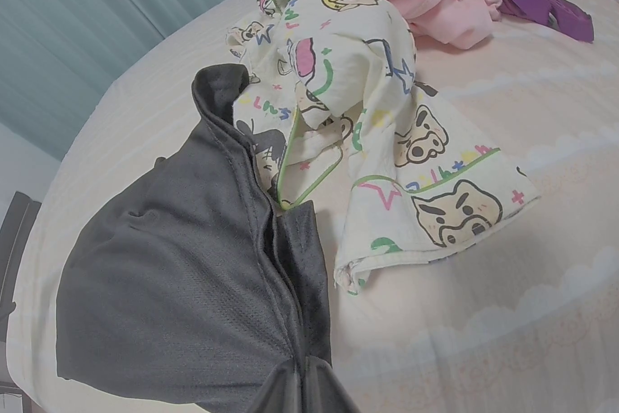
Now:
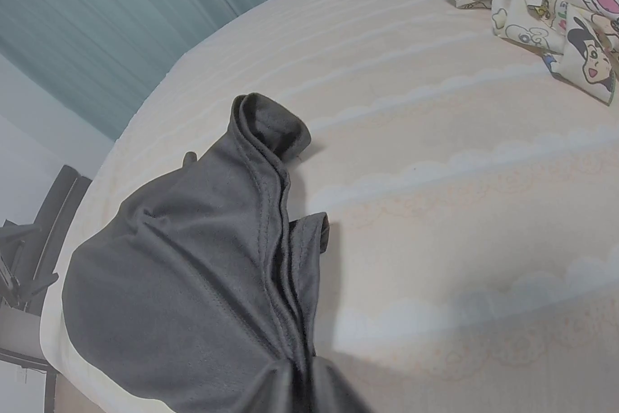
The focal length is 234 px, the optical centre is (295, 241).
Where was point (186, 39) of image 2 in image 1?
[119, 62]
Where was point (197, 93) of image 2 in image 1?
[90, 162]
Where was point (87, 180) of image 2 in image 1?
[38, 204]
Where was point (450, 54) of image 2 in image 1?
hidden
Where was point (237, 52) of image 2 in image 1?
[122, 114]
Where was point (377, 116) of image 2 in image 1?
hidden
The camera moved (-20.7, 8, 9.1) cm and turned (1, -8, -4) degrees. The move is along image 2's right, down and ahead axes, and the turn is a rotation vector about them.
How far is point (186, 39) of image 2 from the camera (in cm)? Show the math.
Same point in image 1: (119, 62)
Lens distortion: too large to triangulate
Depth by eye: about 114.6 cm
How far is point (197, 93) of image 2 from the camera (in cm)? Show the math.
Same point in image 1: (90, 162)
Lens distortion: too large to triangulate
Depth by eye: about 38.4 cm
